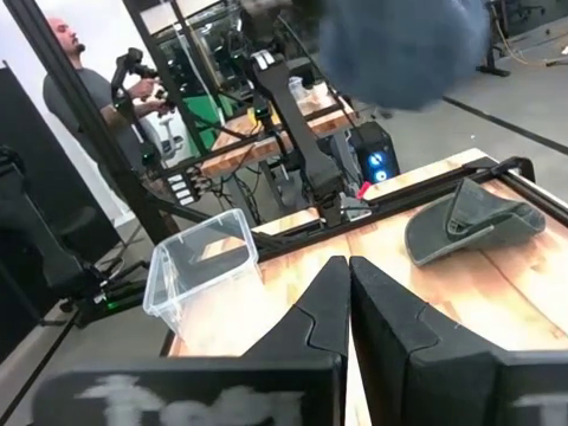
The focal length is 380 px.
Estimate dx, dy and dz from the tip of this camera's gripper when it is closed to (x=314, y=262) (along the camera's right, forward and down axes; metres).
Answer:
(0.044, 0.690, 0.084)

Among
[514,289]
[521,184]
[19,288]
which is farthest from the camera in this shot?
[19,288]

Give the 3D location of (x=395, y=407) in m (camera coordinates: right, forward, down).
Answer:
(0.020, 0.067, 0.034)

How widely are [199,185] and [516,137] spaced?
89.36 inches

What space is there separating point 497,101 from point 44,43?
12.260 feet

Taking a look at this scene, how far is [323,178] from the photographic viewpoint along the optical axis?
0.793m

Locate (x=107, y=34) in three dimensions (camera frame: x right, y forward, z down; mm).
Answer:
(-1392, 3152, -1411)

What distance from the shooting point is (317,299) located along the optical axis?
7.7 cm

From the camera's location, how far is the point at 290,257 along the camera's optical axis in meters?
0.850

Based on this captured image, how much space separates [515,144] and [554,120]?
0.439 meters

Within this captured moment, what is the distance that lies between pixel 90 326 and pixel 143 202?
2.398 m

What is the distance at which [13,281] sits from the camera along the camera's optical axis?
287.7 cm

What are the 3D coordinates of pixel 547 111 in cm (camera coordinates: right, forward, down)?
(208.9, 286.1, -80.4)

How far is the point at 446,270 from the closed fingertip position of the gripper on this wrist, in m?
0.570

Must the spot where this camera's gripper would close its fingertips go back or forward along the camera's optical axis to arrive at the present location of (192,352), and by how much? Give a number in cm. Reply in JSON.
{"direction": "forward", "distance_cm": 52.6}

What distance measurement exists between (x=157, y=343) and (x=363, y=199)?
186.3cm

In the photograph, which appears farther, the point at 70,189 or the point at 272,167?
the point at 70,189

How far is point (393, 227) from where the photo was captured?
790mm

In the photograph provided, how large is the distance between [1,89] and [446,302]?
3.629 meters

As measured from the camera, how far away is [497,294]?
532mm

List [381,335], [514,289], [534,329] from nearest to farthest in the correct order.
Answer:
[381,335] < [534,329] < [514,289]

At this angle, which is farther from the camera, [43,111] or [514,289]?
[43,111]

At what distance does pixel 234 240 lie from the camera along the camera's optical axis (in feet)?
2.737

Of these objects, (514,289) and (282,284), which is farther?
(282,284)

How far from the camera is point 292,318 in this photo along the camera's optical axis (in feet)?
0.229

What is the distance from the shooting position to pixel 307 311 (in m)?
0.072

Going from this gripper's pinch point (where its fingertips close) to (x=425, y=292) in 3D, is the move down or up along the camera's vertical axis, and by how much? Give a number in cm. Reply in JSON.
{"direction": "down", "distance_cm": 10.9}
